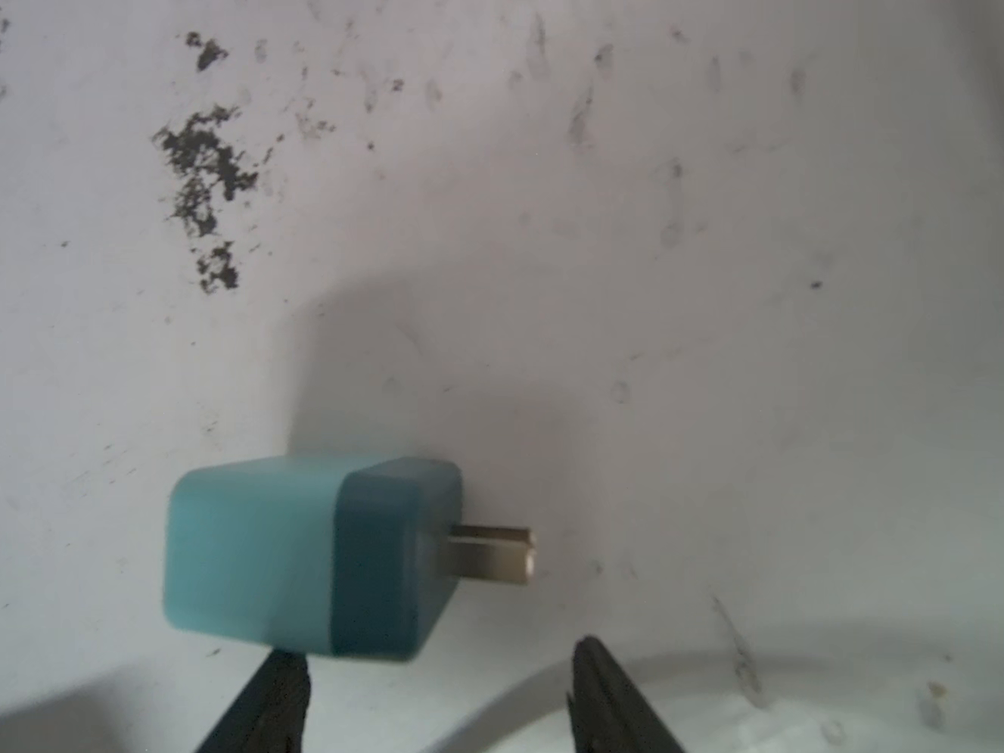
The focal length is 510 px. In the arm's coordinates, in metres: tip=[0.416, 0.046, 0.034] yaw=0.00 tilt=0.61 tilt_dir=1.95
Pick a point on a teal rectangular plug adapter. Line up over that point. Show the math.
Teal rectangular plug adapter: at (318, 552)
Where the gripper would land: (456, 622)
Offset right in the image ≈ -0.013 m
Offset up in the image ≈ 0.023 m
Image right, in the arm's axes = (cos(yaw), sin(yaw)) = (cos(0.00), sin(0.00)) = (1.000, 0.000)
Image up, in the arm's axes = (-sin(yaw), cos(yaw)) = (0.000, 1.000)
Move = offset right · image right + offset up · image up = -0.013 · (1.000, 0.000) + 0.023 · (0.000, 1.000) = (-0.013, 0.023) m
Goal = tip + move = (0.416, 0.046) + (-0.013, 0.023) = (0.403, 0.069) m
Length of the move = √((-0.013)² + 0.023²) = 0.026 m
Lined up already (within 0.02 m)? 0.026 ≥ 0.02, so no
